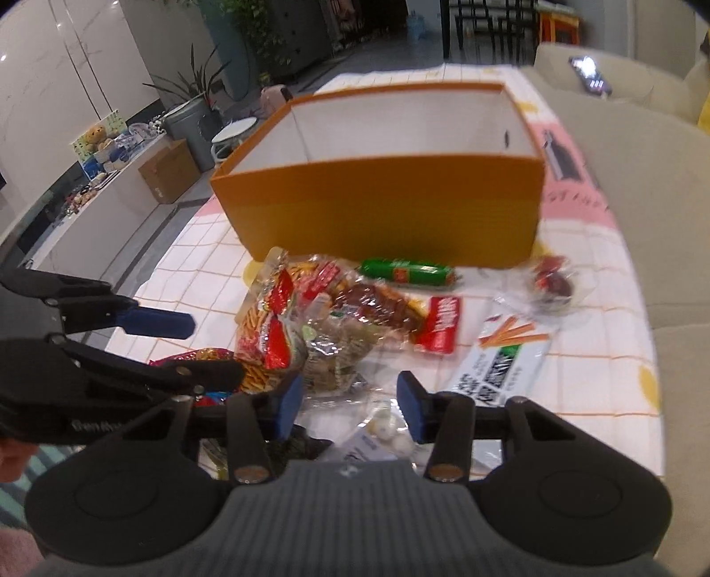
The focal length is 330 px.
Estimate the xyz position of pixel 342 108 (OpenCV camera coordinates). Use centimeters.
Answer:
(-1.1, -25.5, 39.3)

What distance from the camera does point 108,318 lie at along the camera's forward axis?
156 mm

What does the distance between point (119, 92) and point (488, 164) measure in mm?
2124

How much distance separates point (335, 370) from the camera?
0.703ft

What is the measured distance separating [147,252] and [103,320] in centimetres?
133.7

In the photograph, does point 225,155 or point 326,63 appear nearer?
point 225,155

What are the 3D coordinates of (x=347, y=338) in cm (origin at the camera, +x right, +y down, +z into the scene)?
(-0.2, 2.6, 22.2)

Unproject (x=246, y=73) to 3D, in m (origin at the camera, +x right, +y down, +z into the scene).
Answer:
(-0.922, -1.999, 2.339)

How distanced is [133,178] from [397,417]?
5.730 ft

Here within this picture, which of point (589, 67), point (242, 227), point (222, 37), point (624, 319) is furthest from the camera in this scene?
point (222, 37)

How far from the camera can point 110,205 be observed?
1.25 m

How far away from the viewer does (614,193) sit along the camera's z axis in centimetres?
32.2

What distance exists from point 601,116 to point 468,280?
58.0 centimetres

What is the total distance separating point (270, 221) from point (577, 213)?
334 millimetres

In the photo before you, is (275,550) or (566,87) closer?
(275,550)

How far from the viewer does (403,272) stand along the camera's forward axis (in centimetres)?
28.2

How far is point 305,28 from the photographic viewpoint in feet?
8.21

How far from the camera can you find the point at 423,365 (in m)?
0.24

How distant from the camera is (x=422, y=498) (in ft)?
0.16

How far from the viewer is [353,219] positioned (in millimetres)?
279

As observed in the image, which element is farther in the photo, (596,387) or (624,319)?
(624,319)

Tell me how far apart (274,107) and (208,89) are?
1.538 ft

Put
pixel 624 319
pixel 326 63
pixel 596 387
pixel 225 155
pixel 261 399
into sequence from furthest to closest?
1. pixel 326 63
2. pixel 225 155
3. pixel 624 319
4. pixel 596 387
5. pixel 261 399
